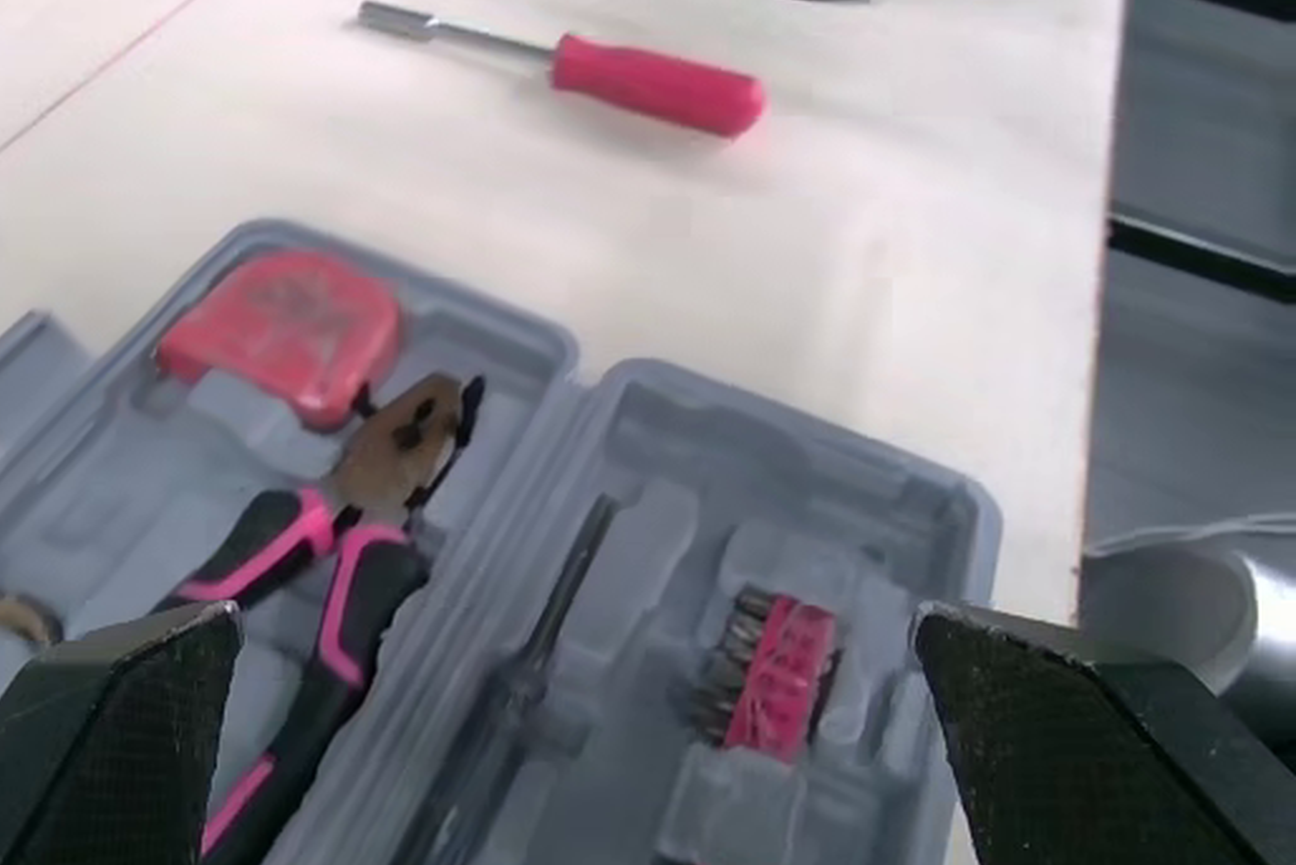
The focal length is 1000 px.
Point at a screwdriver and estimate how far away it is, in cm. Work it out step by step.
Pixel: (649, 81)
Edge pixels: (359, 8), (759, 112)
Apparent size = sqrt((759 - 359)**2 + (112 - 8)**2) = 413 px
Real size ~ 17.5 cm
Depth = focal length * real size / apparent size = 1000 * 17.5 / 413 = 42.4 cm
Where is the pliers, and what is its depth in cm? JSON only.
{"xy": [351, 515], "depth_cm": 25.9}
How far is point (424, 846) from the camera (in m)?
0.214
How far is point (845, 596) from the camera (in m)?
0.260
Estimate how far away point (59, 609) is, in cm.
24.1
